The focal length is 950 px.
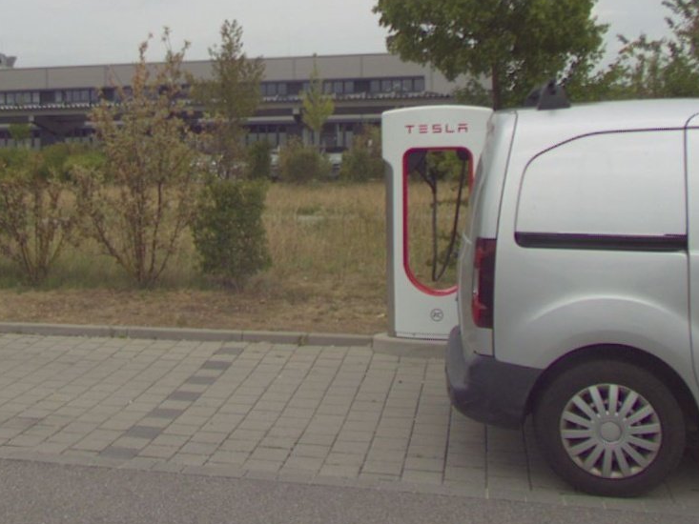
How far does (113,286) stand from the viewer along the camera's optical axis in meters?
9.99

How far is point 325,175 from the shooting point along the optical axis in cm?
3384

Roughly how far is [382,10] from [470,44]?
1625 millimetres

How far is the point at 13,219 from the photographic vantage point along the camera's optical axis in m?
10.0

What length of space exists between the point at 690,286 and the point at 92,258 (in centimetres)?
789

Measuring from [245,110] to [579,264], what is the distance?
1065 inches

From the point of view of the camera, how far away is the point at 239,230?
9840 millimetres

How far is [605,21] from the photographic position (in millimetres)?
13535

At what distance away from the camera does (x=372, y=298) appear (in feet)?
31.6

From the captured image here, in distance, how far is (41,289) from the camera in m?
9.97

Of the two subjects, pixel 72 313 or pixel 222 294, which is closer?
pixel 72 313

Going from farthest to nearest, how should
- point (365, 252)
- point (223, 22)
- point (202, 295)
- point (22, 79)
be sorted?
point (22, 79)
point (223, 22)
point (365, 252)
point (202, 295)

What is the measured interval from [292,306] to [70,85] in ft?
224

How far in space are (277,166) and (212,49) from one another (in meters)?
4.39

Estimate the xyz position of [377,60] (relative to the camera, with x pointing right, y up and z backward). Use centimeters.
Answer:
(195, 1438, -7080)

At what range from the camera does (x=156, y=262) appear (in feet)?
37.3

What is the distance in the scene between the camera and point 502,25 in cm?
1392

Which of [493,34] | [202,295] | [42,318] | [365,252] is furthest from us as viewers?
[493,34]

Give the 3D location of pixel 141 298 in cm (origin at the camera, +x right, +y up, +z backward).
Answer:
(-209, -37, -946)

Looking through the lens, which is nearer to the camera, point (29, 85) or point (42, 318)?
point (42, 318)

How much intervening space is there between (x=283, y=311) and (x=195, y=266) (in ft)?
4.41

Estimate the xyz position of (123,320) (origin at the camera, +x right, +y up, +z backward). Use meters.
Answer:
(-2.00, -0.52, -8.30)

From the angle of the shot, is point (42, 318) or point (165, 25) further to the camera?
point (165, 25)
